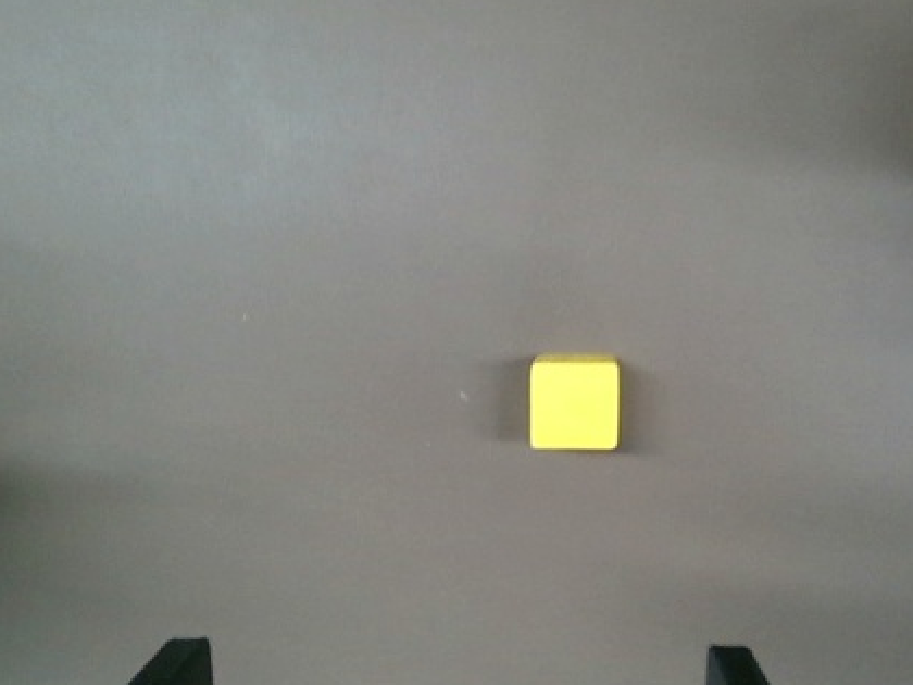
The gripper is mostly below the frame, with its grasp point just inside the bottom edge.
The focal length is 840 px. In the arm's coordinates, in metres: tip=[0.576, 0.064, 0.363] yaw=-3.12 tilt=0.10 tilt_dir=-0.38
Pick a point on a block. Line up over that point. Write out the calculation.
Block: pixel (572, 405)
Going straight down, the gripper lands at: (549, 420)
Error right in the image ≈ 0.013 m
Error up in the image ≈ 0.009 m
Image right, in the arm's axes = (cos(yaw), sin(yaw)) = (cos(-3.12), sin(-3.12)) = (-1.000, -0.022)
Image up, in the arm's axes = (-sin(yaw), cos(yaw)) = (0.022, -1.000)
Move = error right · image right + error up · image up = 0.013 · (-1.000, -0.022) + 0.009 · (0.022, -1.000) = (-0.013, -0.009) m
Goal = tip + move = (0.576, 0.064) + (-0.013, -0.009) = (0.563, 0.055) m
Length of the move = √((-0.013)² + (-0.009)²) = 0.016 m
Already lined up (within 0.02 m)? 0.016 < 0.02, so yes
